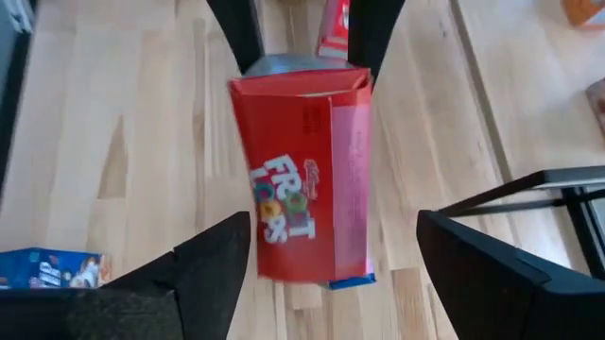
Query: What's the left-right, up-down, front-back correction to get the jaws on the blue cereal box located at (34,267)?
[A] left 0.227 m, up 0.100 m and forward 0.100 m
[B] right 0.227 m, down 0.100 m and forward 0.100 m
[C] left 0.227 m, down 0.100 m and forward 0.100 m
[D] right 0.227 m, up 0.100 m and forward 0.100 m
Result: C
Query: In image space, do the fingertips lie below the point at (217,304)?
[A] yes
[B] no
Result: B
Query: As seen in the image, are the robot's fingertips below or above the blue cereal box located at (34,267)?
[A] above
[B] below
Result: A
